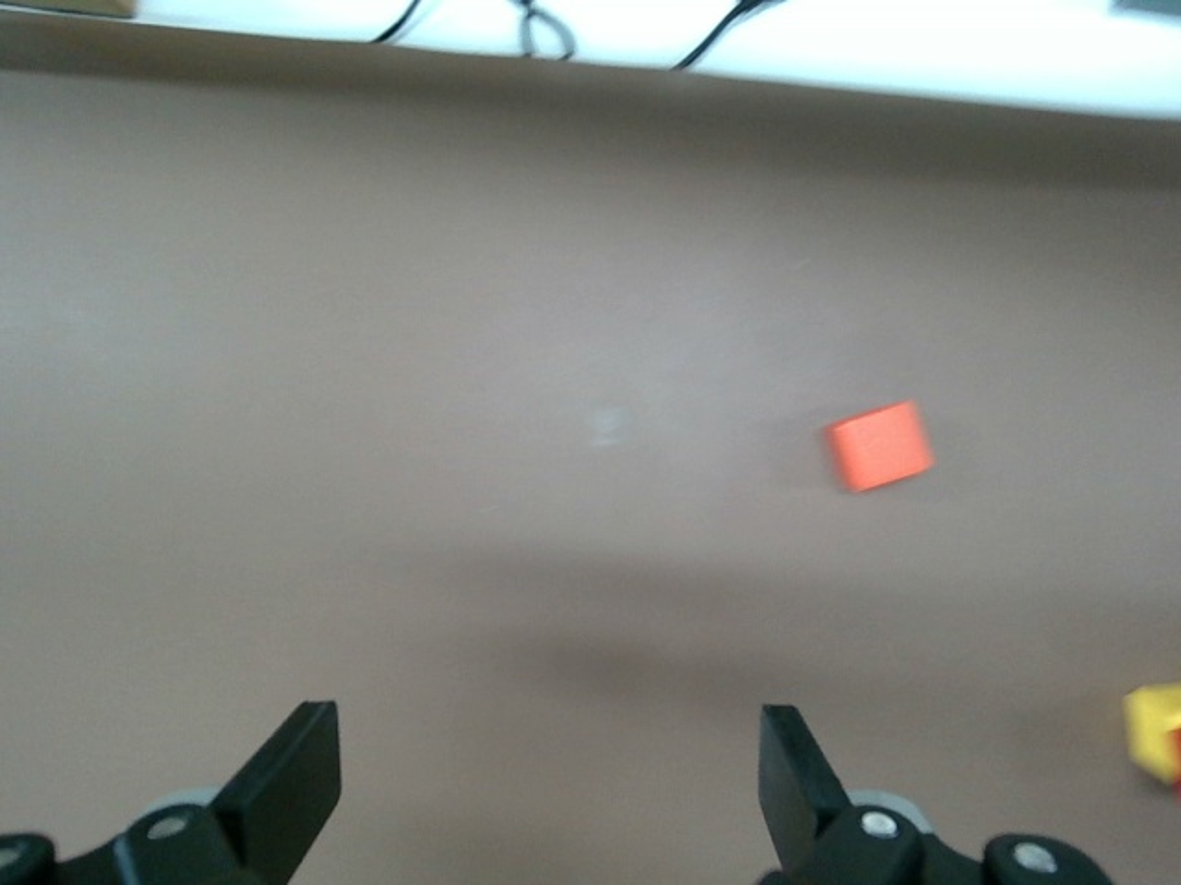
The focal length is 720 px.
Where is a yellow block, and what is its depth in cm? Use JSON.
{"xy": [1154, 705], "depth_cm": 50.2}
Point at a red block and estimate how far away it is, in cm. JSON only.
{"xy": [879, 447], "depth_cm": 49.7}
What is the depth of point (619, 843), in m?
0.558
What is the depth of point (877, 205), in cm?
53.3
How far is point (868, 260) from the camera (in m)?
0.534
